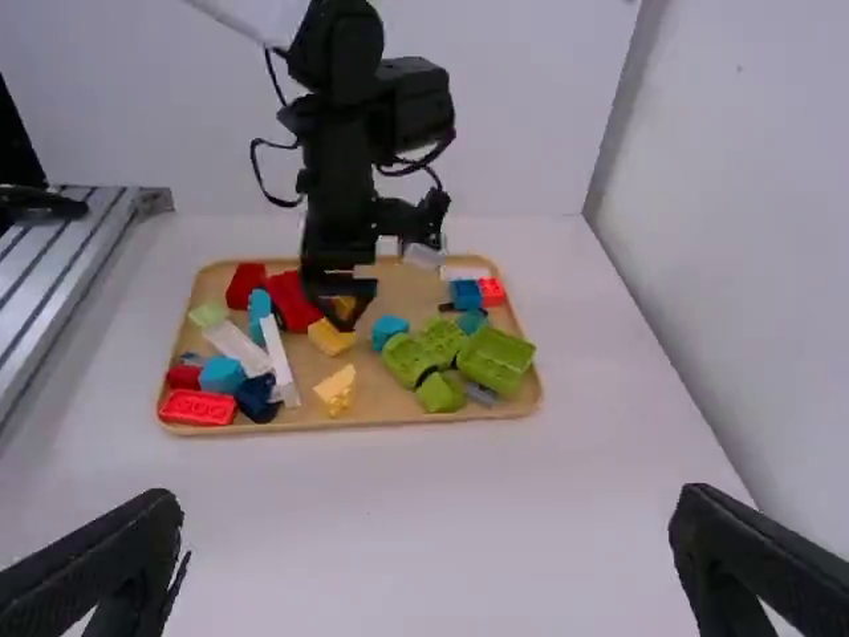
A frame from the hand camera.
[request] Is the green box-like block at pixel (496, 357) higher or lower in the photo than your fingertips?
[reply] The green box-like block at pixel (496, 357) is higher in the photo.
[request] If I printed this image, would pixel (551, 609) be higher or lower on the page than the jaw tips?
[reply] In the image, pixel (551, 609) appears lower than the jaw tips.
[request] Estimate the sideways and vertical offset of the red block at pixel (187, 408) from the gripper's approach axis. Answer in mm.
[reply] Aligning the claw with the red block at pixel (187, 408) in the tool frame takes 224 mm to the left and 207 mm down.
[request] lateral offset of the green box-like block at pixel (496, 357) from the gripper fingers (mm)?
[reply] The left/right displacement of the green box-like block at pixel (496, 357) relative to the tool tip is 70 mm to the right.
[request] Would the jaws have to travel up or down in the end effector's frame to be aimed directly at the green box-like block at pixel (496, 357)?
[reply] To aim directly at the green box-like block at pixel (496, 357), the end effector must shift, in its own frame, down.
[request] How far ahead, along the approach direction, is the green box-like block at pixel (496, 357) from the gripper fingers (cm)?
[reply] Only counting the approach direction, the green box-like block at pixel (496, 357) is forward of the fingertip plane by 39.8 cm.
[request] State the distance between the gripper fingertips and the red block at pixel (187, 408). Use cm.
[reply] The red block at pixel (187, 408) lies roughly 44.7 cm from the fingertips.
